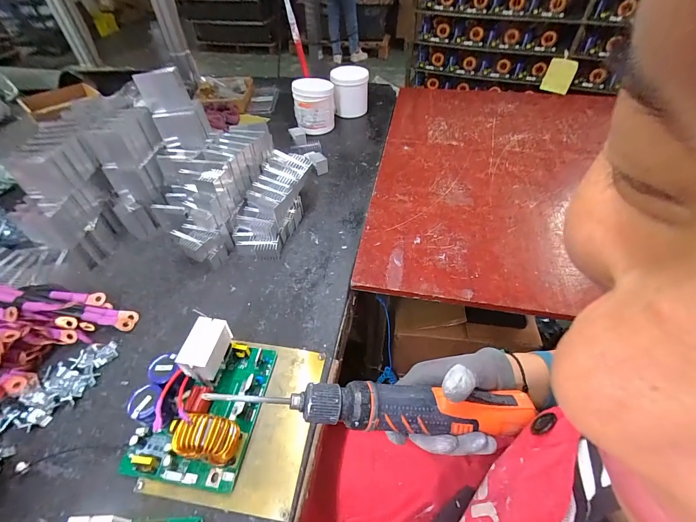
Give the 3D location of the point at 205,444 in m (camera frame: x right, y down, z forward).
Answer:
(-0.129, 0.166, 0.297)

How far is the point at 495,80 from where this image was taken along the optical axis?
1.41m

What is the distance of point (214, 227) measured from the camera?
1.659 feet

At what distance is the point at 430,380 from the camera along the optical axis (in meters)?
0.32

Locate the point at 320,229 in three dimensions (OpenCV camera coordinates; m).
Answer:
(-0.048, -0.055, 0.569)

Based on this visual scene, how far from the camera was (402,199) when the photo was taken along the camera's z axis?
2.021 ft

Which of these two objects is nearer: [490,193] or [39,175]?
[39,175]

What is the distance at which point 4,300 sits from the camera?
0.41 meters

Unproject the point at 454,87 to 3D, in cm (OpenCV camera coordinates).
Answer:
(47.6, -77.4, 146.0)

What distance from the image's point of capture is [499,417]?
306 mm

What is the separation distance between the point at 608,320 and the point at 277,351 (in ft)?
1.30

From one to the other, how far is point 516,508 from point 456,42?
5.400ft

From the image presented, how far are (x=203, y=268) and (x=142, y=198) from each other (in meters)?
0.18

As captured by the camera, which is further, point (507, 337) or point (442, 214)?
point (507, 337)

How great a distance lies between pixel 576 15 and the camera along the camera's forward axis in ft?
3.83

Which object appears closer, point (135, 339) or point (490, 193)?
point (135, 339)

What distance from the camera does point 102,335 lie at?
17.35 inches

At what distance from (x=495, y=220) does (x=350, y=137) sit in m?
0.42

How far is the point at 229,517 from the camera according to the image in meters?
0.30

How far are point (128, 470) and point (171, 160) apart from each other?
44.6cm

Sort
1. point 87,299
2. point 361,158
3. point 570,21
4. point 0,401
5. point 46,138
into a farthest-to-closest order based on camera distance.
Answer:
point 570,21 → point 361,158 → point 46,138 → point 87,299 → point 0,401

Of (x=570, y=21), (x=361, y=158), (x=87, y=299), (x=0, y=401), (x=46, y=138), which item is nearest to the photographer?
(x=0, y=401)

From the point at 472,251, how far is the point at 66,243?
60.7 cm
